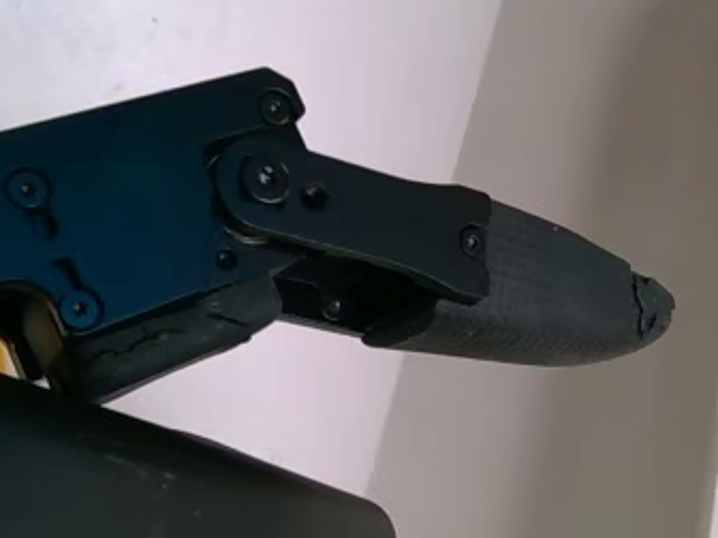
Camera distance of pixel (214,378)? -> 0.413 m.
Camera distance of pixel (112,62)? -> 0.303 m.
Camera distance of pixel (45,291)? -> 0.079 m.
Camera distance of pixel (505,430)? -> 0.773 m.
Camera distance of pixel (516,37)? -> 0.885 m.
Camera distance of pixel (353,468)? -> 0.630 m.
